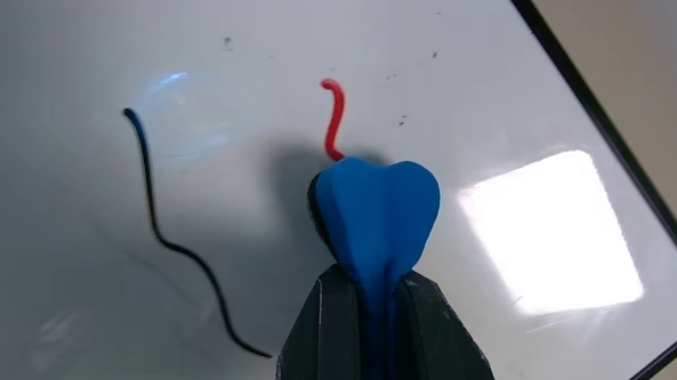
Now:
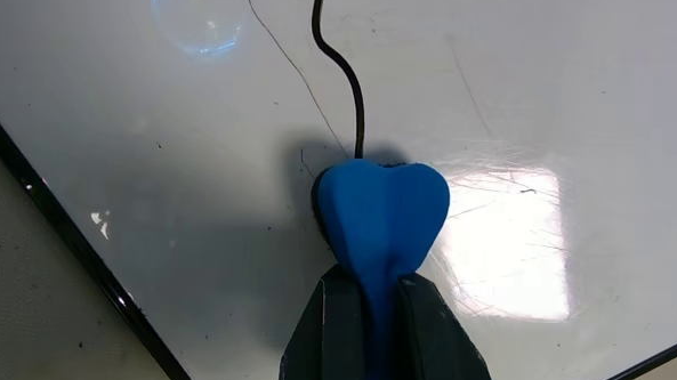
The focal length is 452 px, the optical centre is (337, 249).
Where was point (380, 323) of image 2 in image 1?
moved
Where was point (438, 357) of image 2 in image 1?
on the gripper
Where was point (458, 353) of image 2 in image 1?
on the gripper
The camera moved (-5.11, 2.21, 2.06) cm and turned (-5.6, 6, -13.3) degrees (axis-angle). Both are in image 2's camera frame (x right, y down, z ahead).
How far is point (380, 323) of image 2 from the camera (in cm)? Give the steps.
Match in image 1: it moved, so can't triangulate
Estimated depth ≈ 10.9 cm
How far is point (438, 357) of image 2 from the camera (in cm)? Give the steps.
Match in image 1: it moves with the camera, so can't triangulate
Estimated depth ≈ 8.5 cm
